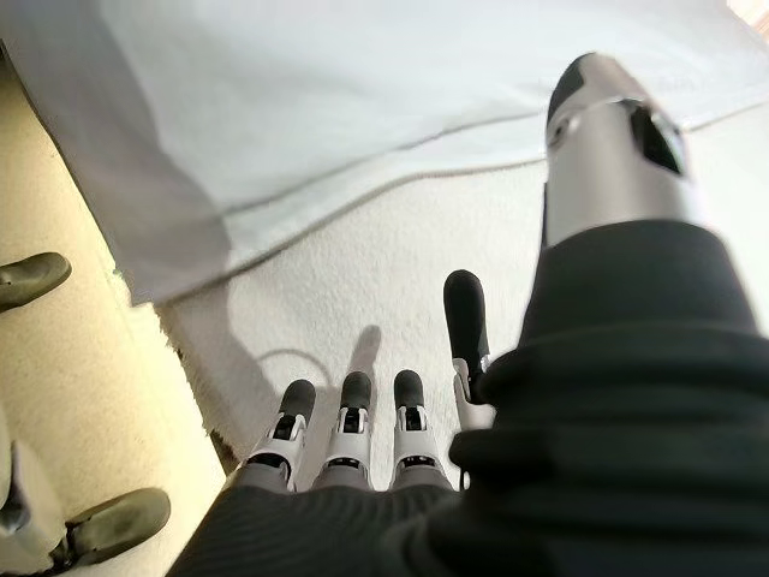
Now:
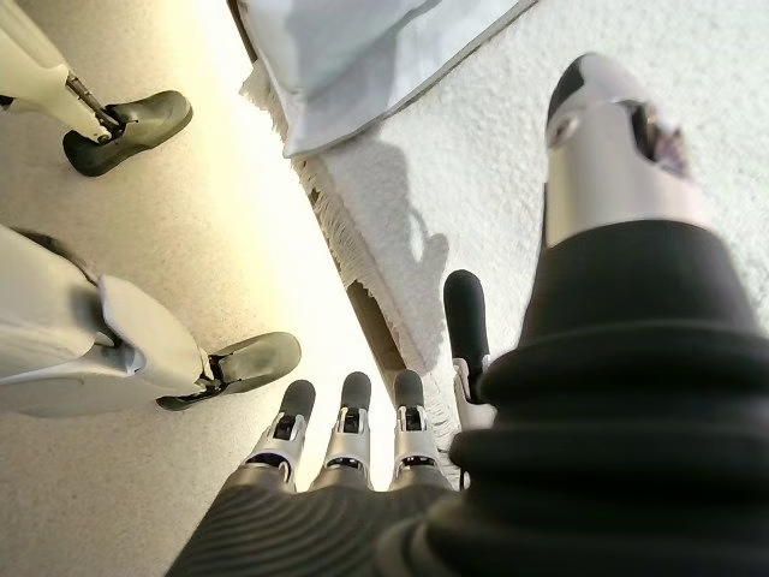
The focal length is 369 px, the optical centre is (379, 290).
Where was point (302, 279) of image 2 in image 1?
[176, 423]
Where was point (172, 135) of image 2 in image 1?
[46, 292]
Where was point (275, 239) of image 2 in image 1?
[149, 385]
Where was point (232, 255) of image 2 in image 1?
[99, 406]
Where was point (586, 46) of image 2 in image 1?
[345, 249]
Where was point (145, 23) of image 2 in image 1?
[32, 195]
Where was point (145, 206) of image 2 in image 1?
[6, 364]
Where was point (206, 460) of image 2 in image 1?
out of view
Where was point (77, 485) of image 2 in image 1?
out of view
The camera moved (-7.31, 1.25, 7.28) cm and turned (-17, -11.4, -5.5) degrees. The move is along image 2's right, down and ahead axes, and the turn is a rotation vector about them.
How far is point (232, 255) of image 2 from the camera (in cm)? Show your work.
Same point in image 1: (99, 406)
Lens distortion: small
With the camera's turn undone = (99, 406) rotated by (17, 11.4, 5.5) degrees = (205, 266)
Shift in x = 205 - 232 = -27 px
Pixels from centre = 205 - 379 = -174 px
Depth = (focal length · move right - pixels from centre · move ahead) / shift = (369 · (-7.31) - (-174) · 7.28) / (-27) = (-2697.39 - (-1266.72)) / (-27) = -1430.67 / (-27) = 53.0 cm
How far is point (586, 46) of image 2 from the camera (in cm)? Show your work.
Same point in image 1: (345, 249)
Lens distortion: small
With the camera's turn undone = (345, 249) rotated by (17, 11.4, 5.5) degrees = (429, 131)
Shift in x = 429 - 586 = -157 px
Pixels from centre = 429 - 379 = 50 px
Depth = (focal length · move right - pixels from centre · move ahead) / shift = (369 · (-7.31) - 50 · 7.28) / (-157) = (-2697.39 - 364) / (-157) = -3061.39 / (-157) = 19.5 cm
